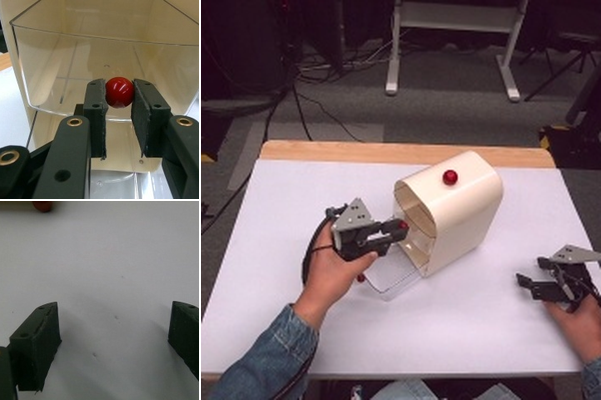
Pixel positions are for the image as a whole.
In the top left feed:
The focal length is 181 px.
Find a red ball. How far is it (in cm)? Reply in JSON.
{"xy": [119, 92], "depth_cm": 10.6}
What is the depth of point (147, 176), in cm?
21.3
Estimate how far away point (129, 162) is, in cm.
20.4
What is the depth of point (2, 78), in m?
0.336
